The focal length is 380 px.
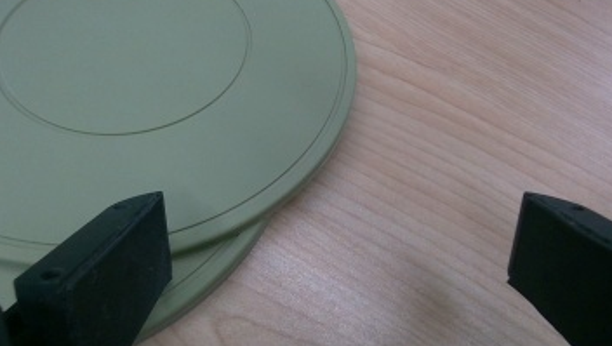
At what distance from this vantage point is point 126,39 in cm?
13.1

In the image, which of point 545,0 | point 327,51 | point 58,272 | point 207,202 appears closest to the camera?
point 58,272

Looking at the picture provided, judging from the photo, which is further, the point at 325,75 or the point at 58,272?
the point at 325,75

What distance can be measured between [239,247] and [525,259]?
0.076 metres

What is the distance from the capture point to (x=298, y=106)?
133 millimetres

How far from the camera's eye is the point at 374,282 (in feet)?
0.384

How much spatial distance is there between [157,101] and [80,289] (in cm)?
7.0

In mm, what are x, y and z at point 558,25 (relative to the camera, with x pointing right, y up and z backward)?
(127, 74, -191)

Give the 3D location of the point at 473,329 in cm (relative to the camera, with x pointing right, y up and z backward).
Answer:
(5.1, -4.8, -11.3)

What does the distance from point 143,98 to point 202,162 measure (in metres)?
0.031

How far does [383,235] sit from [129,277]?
79 mm

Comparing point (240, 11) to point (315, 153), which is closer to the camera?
point (315, 153)

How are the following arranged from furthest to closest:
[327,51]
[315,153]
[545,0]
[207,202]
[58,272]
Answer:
[545,0]
[327,51]
[315,153]
[207,202]
[58,272]

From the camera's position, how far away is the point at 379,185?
0.134 metres

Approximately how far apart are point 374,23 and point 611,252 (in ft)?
0.460

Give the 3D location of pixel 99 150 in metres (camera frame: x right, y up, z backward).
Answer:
(-0.056, 0.006, -0.103)

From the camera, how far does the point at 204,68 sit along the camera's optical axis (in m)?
0.131

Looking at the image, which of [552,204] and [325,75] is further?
[325,75]

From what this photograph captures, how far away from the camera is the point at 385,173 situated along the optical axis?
0.449ft

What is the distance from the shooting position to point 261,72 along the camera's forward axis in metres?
0.142

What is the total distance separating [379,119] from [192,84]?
71 millimetres

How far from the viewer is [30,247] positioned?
0.088 meters

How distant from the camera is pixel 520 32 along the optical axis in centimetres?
18.5
